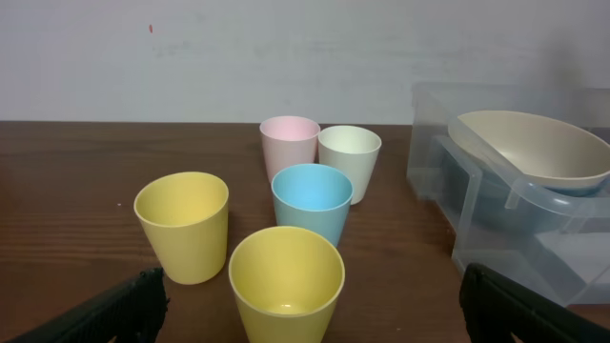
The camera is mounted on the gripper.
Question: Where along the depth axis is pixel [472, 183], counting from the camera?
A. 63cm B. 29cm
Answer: B.

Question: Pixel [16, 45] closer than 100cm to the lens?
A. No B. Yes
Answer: B.

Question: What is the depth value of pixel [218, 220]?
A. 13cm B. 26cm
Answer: B.

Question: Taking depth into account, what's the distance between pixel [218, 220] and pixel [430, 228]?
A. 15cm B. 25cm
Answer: B.

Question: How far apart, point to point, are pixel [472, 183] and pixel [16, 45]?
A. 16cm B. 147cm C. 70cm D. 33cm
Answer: C.

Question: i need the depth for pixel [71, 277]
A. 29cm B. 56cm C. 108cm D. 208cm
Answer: A.

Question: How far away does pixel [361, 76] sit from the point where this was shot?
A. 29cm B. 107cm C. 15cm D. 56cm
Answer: D.

